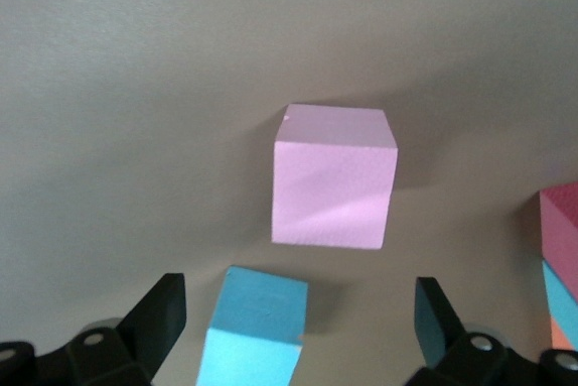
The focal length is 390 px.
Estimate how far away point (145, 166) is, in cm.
26.3
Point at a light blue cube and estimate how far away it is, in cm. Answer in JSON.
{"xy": [254, 326], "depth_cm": 25.5}
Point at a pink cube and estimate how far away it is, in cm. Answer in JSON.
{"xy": [333, 177], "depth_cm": 19.5}
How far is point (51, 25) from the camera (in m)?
0.226
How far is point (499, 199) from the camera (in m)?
0.271
